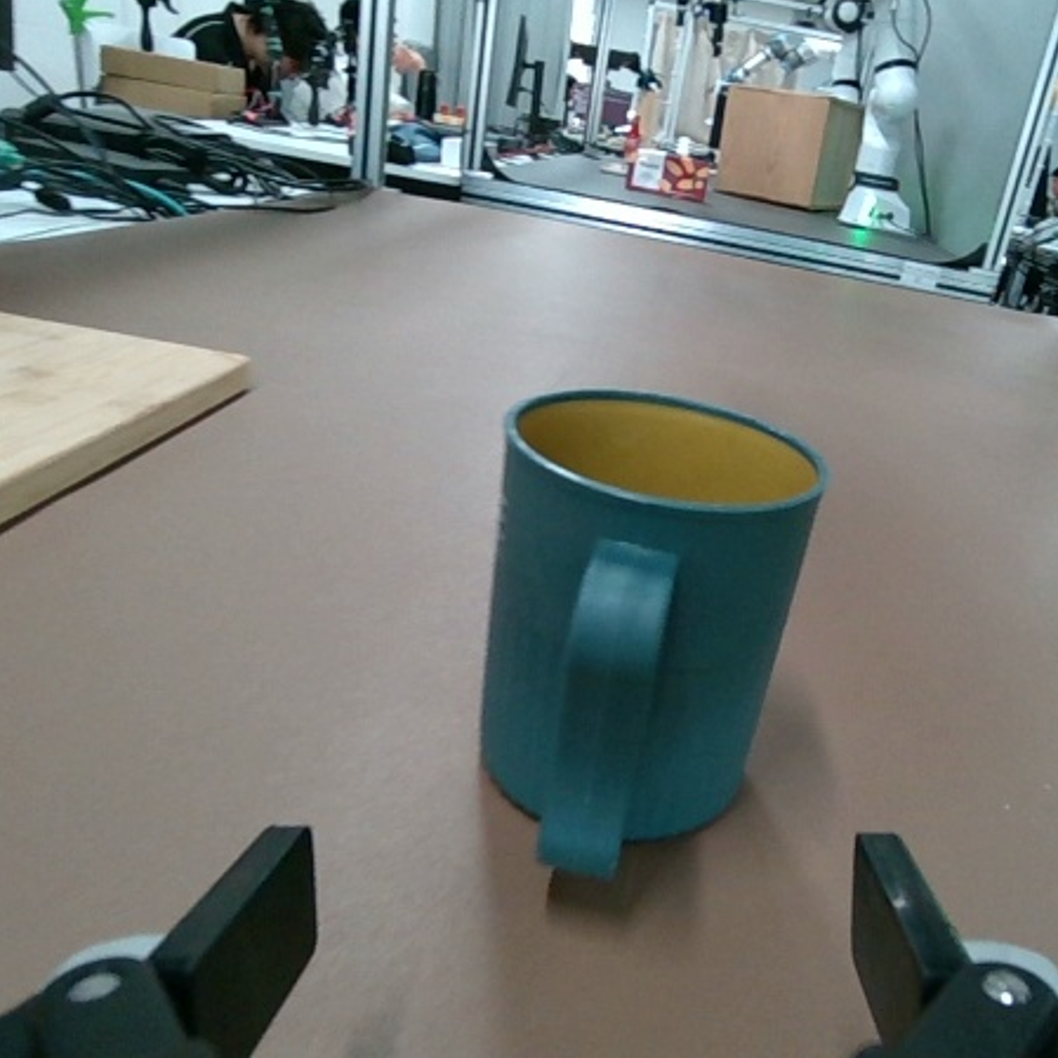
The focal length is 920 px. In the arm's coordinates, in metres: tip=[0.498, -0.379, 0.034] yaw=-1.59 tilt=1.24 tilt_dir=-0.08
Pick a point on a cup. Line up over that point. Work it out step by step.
Cup: at (656, 514)
Going straight down, the gripper lands at: (559, 1018)
Offset right in the image ~ 0.006 m
Offset up in the image ~ 0.051 m
Image right, in the arm's axes = (cos(yaw), sin(yaw)) = (cos(-1.59), sin(-1.59)) = (-0.019, -1.000)
Image up, in the arm's axes = (-sin(yaw), cos(yaw)) = (1.000, -0.019)
Move = offset right * image right + offset up * image up = 0.006 * (-0.019, -1.000) + 0.051 * (1.000, -0.019) = (0.051, -0.007) m
Target = tip + move = (0.498, -0.379) + (0.051, -0.007) = (0.549, -0.386) m
Distance to move = sqrt(0.051**2 + (-0.007)**2) = 0.051 m
Lined up already (within 0.02 m)? 0.051 >= 0.02, so no
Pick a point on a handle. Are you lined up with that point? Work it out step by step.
Handle: at (616, 644)
Going straight down, the gripper lands at: (559, 1018)
Offset right in the image ~ 0.001 m
Offset up in the image ~ 0.026 m
Image right, in the arm's axes = (cos(yaw), sin(yaw)) = (cos(-1.59), sin(-1.59)) = (-0.019, -1.000)
Image up, in the arm's axes = (-sin(yaw), cos(yaw)) = (1.000, -0.019)
Move = offset right * image right + offset up * image up = 0.001 * (-0.019, -1.000) + 0.026 * (1.000, -0.019) = (0.026, -0.001) m
Target = tip + move = (0.498, -0.379) + (0.026, -0.001) = (0.524, -0.380) m
Distance to move = sqrt(0.026**2 + (-0.001)**2) = 0.026 m
Lined up (within 0.02 m)? 0.026 >= 0.02, so no
